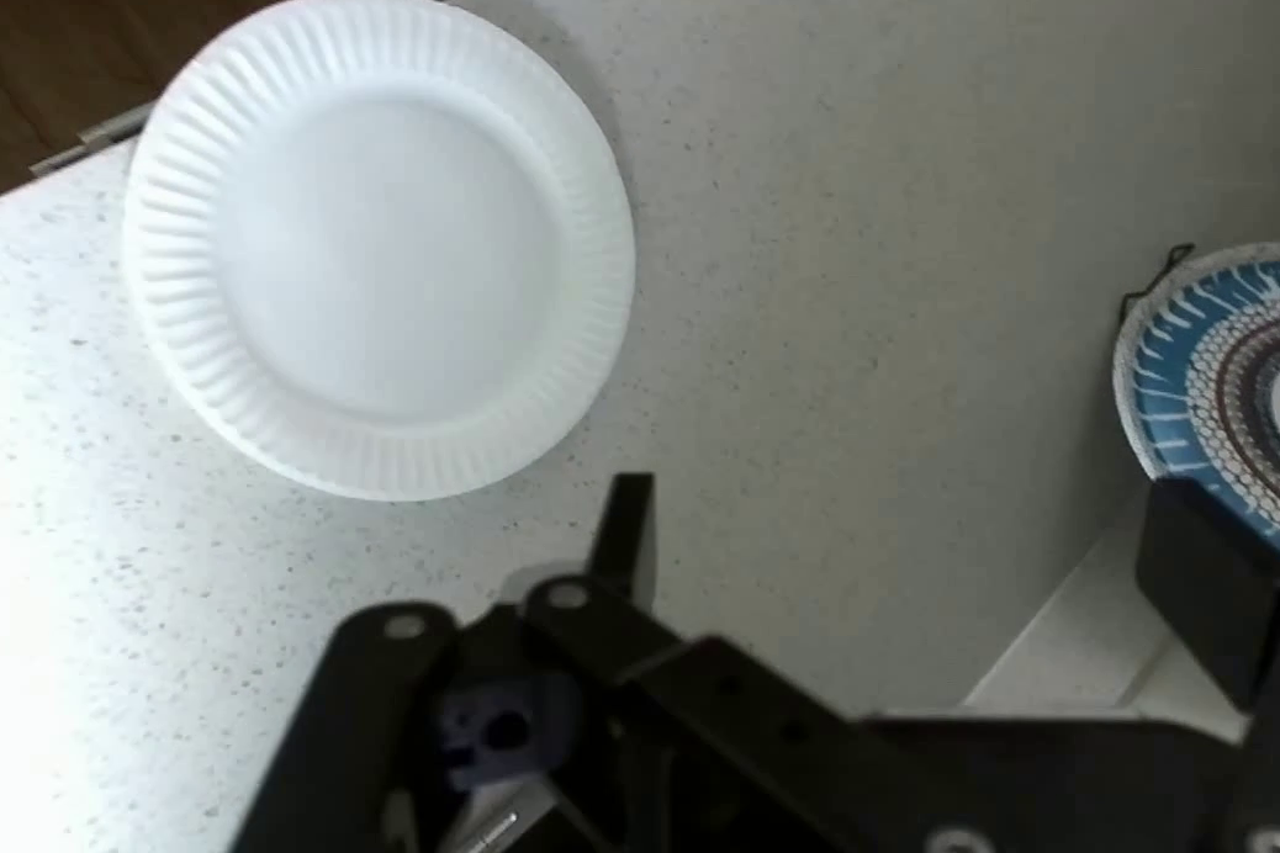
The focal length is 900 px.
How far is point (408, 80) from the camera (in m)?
0.406
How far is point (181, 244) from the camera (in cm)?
36.2
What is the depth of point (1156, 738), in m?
0.093
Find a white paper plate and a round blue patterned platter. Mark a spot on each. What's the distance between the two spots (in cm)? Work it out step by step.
White paper plate: pixel (387, 255), depth ≈ 41.6 cm
Round blue patterned platter: pixel (1181, 349), depth ≈ 81.2 cm
Gap in the image plane ≈ 56.4 cm
Depth gap = 81.2 − 41.6 = 39.6 cm
Distance = √(gap in the image plane² + depth gap²) = √(56.4² + 39.6²) = 68.9 cm
